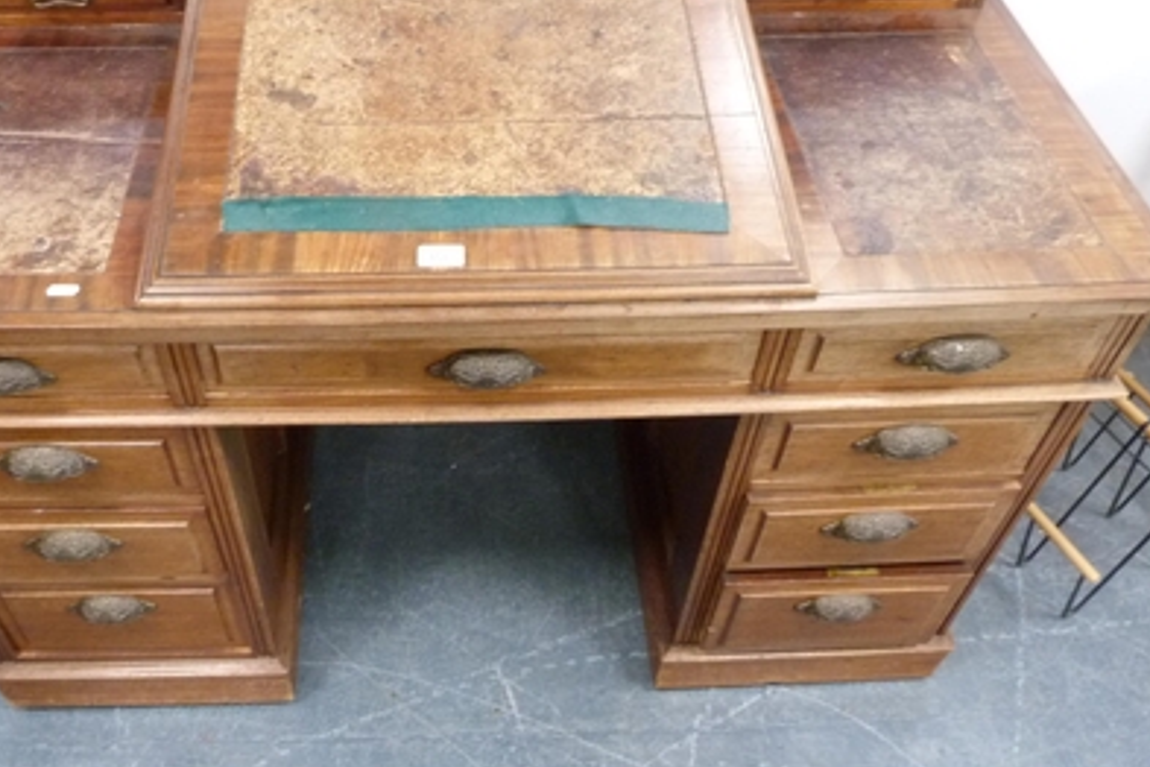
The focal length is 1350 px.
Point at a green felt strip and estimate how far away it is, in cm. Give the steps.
Location: (469, 209)
Opposite edges: (223, 215), (727, 215)
Apparent size = 727 - 223 = 504 px
Real size: about 45.6 cm
Depth = focal length * real size / apparent size = 1350 * 45.6 / 504 = 122.1 cm
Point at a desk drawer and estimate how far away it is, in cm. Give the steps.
Location: (478, 367)
Opposite edges: (203, 373), (753, 361)
Apparent size = sqrt((753 - 203)^2 + (373 - 361)^2) = 550 px
Real size: about 52.5 cm
Depth = focal length * real size / apparent size = 1350 * 52.5 / 550 = 128.9 cm
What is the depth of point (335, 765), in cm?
166.7
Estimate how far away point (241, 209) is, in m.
1.227
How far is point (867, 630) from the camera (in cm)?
167.0
